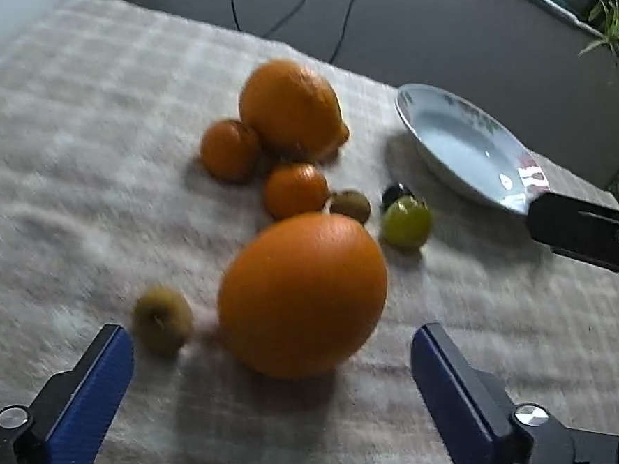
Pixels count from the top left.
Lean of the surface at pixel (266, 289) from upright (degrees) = 43
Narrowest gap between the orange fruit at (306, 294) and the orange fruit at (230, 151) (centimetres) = 8.6
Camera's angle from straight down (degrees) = 48
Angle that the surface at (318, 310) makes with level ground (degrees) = 45
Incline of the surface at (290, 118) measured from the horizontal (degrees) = 72
